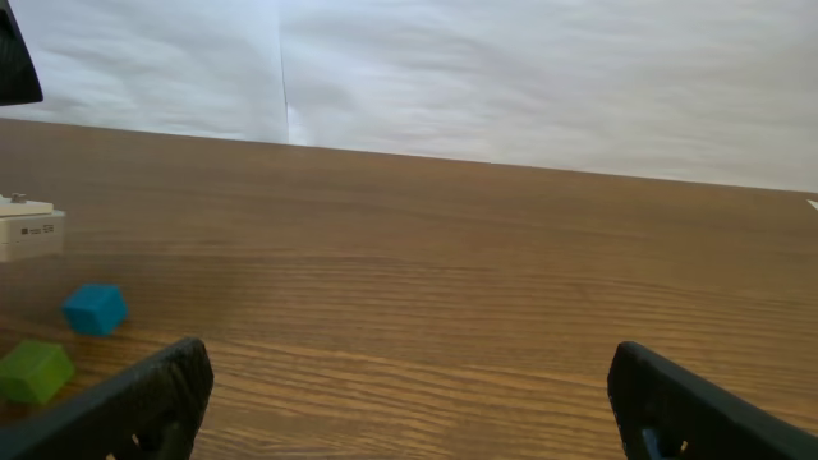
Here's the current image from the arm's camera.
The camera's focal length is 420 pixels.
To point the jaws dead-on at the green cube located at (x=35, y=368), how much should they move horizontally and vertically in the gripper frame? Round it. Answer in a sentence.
The alignment correction needed for the green cube located at (x=35, y=368) in the gripper's own frame is 23 cm left and 12 cm down.
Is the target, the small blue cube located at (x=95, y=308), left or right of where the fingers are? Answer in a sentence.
To grasp the small blue cube located at (x=95, y=308), the jaws have to slide left.
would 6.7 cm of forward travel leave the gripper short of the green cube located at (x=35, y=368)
yep
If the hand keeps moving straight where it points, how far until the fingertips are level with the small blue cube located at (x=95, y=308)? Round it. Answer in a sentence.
Only counting the approach direction, the small blue cube located at (x=95, y=308) is forward of the fingertip plane by 16 cm.
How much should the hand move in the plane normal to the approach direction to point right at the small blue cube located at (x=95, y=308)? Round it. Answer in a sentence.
To center the small blue cube located at (x=95, y=308) on the tool axis, the gripper moves 23 cm left and 12 cm down.
